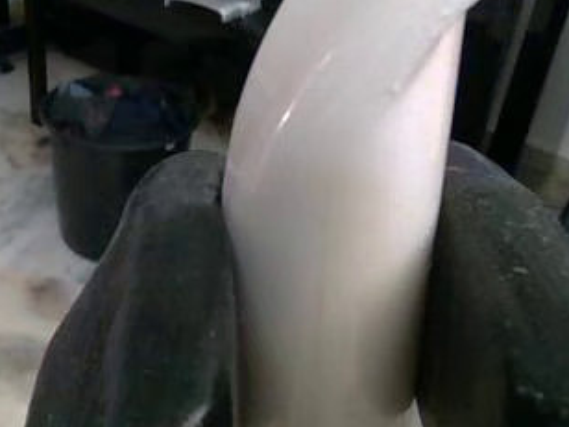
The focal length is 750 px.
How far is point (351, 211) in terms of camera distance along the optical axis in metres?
0.068

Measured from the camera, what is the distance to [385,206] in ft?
0.226

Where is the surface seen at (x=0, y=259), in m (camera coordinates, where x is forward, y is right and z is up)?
(1.314, -0.514, -0.084)

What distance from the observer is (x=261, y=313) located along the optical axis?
7.7 centimetres

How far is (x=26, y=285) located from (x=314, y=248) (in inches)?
50.69

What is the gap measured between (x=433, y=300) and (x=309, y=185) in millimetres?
18

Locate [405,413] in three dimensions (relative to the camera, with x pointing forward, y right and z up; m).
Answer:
(0.086, 0.013, -0.021)

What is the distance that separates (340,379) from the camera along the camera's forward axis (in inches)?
3.11

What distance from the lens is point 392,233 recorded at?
0.071m

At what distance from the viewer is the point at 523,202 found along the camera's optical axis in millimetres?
78

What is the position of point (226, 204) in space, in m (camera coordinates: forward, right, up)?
(0.075, -0.006, 0.001)

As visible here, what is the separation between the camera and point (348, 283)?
7.2 cm

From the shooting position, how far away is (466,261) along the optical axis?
70 mm

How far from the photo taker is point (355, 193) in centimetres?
6.7
